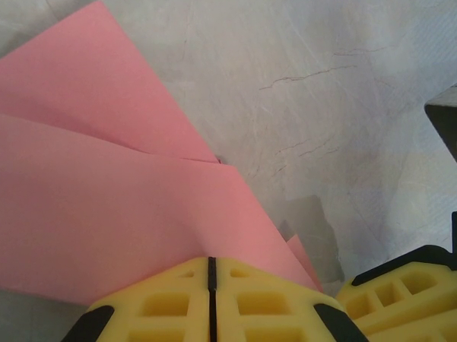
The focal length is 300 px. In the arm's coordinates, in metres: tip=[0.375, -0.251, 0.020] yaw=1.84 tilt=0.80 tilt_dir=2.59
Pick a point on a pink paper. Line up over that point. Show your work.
Pink paper: pixel (295, 245)
Going straight down, the gripper lands at: (206, 271)
Offset right in the image ≈ 0.044 m
Offset up in the image ≈ 0.002 m
Image right, in the arm's axes = (cos(yaw), sin(yaw)) = (cos(1.84), sin(1.84)) = (-0.266, 0.964)
Image up, in the arm's axes = (-sin(yaw), cos(yaw)) = (-0.964, -0.266)
Move = offset right × image right + offset up × image up = 0.044 × (-0.266, 0.964) + 0.002 × (-0.964, -0.266) = (-0.014, 0.042) m
Goal = tip + move = (0.375, -0.251) + (-0.014, 0.042) = (0.361, -0.209) m
Distance to move = √((-0.014)² + 0.042²) = 0.044 m
Lined up before the move (within 0.02 m)? 0.044 ≥ 0.02, so no
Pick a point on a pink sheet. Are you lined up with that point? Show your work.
Pink sheet: pixel (80, 214)
Going straight down, the gripper lands at: (206, 271)
Offset right in the image ≈ -0.039 m
Offset up in the image ≈ 0.021 m
Image right, in the arm's axes = (cos(yaw), sin(yaw)) = (cos(1.84), sin(1.84)) = (-0.266, 0.964)
Image up, in the arm's axes = (-sin(yaw), cos(yaw)) = (-0.964, -0.266)
Move = offset right × image right + offset up × image up = -0.039 × (-0.266, 0.964) + 0.021 × (-0.964, -0.266) = (-0.010, -0.043) m
Goal = tip + move = (0.375, -0.251) + (-0.010, -0.043) = (0.365, -0.294) m
Distance to move = √((-0.010)² + (-0.043)²) = 0.044 m
Lined up (within 0.02 m)? 0.044 ≥ 0.02, so no
